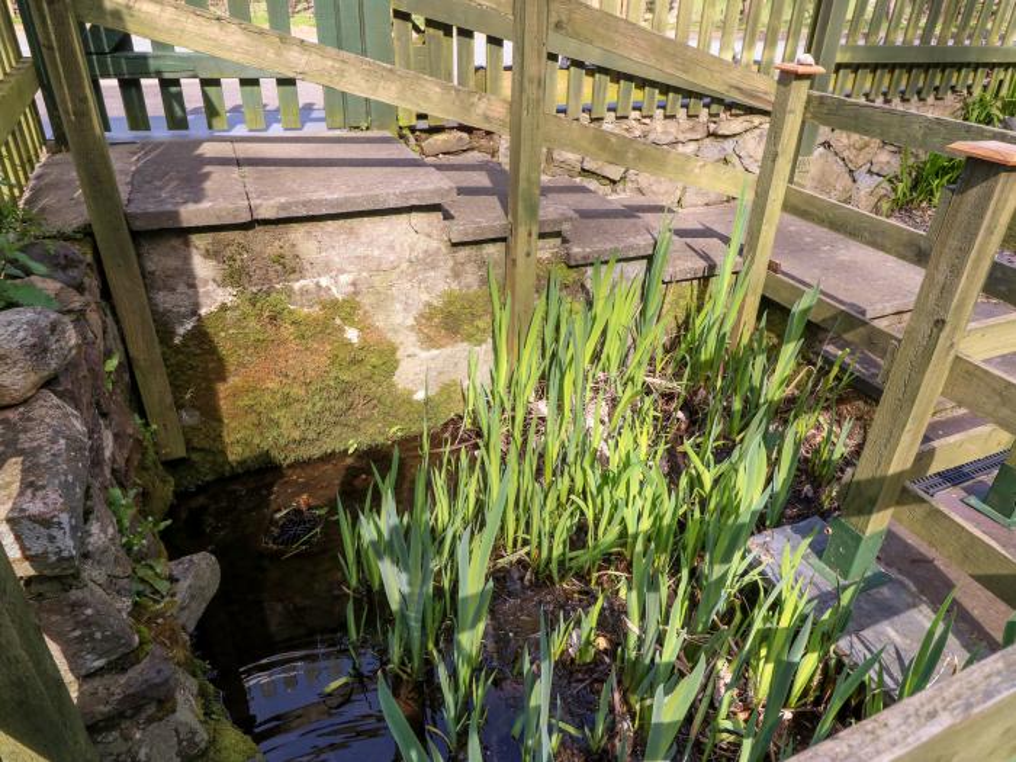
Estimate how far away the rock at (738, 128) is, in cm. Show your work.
Opposite edges: (709, 130), (767, 120)
Physical span ≈ 35.8 cm
Span in the image = √((767 - 709)² + (130 - 120)²) = 59 px
Focal length ≈ 700 px
Depth = focal length × physical span / span in the image = 700 × 35.8 / 59 = 424.7 cm
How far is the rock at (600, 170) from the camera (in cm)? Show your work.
Opposite edges: (581, 162), (623, 177)
Physical span ≈ 24.7 cm
Span in the image = √((623 - 581)² + (177 - 162)²) = 45 px
Depth = focal length × physical span / span in the image = 700 × 24.7 / 45 = 384.2 cm
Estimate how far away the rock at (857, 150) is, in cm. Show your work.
Opposite edges: (827, 140), (876, 153)
Physical span ≈ 34.4 cm
Span in the image = √((876 - 827)² + (153 - 140)²) = 51 px
Depth = focal length × physical span / span in the image = 700 × 34.4 / 51 = 472.2 cm
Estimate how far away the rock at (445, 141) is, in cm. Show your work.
Opposite edges: (419, 146), (471, 139)
Physical span ≈ 27.1 cm
Span in the image = √((471 - 419)² + (146 - 139)²) = 52 px
Depth = focal length × physical span / span in the image = 700 × 27.1 / 52 = 364.8 cm
